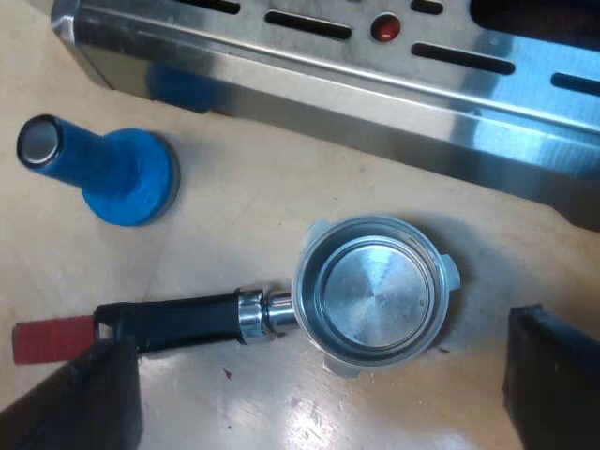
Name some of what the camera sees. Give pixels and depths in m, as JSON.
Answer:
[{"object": "machine", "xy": [375, 94], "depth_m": 0.212}, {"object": "blue tamper", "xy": [122, 177], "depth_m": 0.271}, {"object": "holder", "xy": [375, 295], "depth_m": 0.234}]

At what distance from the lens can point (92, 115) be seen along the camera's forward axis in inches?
12.43

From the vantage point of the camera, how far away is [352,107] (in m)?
0.22

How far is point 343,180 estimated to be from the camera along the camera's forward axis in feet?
0.88

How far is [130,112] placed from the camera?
308mm

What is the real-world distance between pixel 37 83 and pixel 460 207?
24.8 centimetres

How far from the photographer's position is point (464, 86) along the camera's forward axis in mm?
201

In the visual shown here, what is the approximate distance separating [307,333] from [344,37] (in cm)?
11.5

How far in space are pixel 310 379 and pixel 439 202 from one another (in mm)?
97

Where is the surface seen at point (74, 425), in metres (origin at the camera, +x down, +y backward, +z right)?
(0.027, -0.081, -0.033)

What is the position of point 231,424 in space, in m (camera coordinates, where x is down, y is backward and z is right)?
(0.087, -0.266, -0.036)

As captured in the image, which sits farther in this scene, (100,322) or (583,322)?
(100,322)

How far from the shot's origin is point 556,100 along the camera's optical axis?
0.19m

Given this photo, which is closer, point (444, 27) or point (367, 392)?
point (444, 27)

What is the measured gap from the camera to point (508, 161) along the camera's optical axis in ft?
0.66

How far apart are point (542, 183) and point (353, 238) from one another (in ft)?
0.24

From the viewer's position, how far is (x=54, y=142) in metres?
0.23
